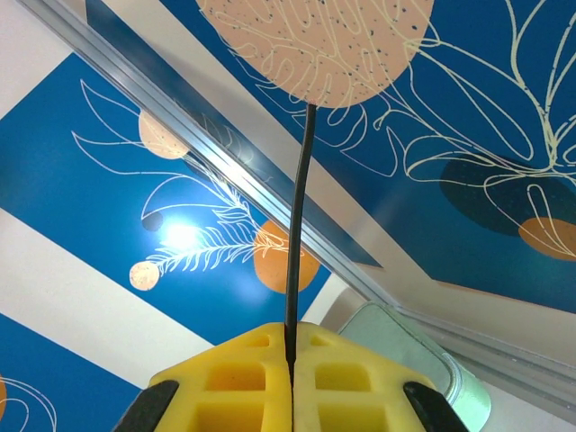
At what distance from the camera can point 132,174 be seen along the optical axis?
0.594 meters

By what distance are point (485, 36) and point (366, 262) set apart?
1.696 feet

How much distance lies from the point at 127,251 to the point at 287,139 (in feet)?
1.122

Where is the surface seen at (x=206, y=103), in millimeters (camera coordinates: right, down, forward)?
(-116, -165, 515)

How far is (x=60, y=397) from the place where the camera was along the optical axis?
55.7 centimetres

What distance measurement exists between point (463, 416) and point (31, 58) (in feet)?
2.625

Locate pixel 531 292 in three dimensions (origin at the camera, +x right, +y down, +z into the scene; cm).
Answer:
(27.4, 8.6, 39.1)

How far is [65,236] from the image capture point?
555 mm

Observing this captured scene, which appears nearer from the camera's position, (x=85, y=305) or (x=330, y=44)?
(x=330, y=44)

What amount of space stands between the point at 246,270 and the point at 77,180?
1.068ft

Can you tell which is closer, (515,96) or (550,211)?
(515,96)

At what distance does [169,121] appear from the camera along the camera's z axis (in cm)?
59.8

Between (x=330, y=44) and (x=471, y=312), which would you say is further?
(x=471, y=312)

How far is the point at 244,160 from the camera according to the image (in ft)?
2.037

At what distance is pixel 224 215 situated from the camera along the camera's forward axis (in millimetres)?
662

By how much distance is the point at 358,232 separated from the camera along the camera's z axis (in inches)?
22.50

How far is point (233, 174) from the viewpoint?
642mm

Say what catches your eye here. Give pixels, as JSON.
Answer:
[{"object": "thin black cable", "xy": [296, 225]}]
